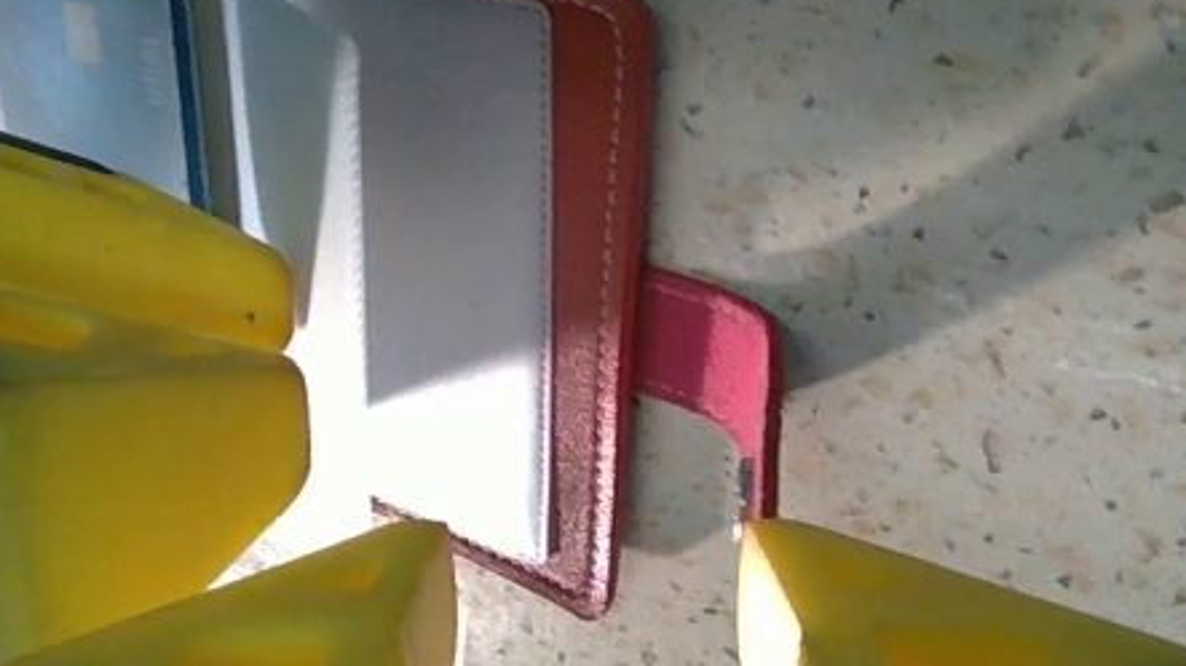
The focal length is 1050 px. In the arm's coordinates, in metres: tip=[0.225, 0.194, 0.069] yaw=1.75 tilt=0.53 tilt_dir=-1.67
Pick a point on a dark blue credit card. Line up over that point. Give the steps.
Dark blue credit card: at (81, 54)
Spot straight below the gripper: (810, 313)
Offset right in the picture ≈ -0.130 m
Offset up in the picture ≈ 0.027 m
Picture right, in the arm's axes = (cos(yaw), sin(yaw)) = (cos(1.75), sin(1.75)) = (-0.178, 0.984)
Picture up, in the arm's axes = (-sin(yaw), cos(yaw)) = (-0.984, -0.178)
Move = offset right × picture right + offset up × picture up = -0.130 × (-0.178, 0.984) + 0.027 × (-0.984, -0.178) = (-0.003, -0.133) m
Target = tip + move = (0.225, 0.194) + (-0.003, -0.133) = (0.222, 0.061) m
Distance to move = √((-0.003)² + (-0.133)²) = 0.133 m
Lined up before moving (within 0.02 m)? 0.133 ≥ 0.02, so no
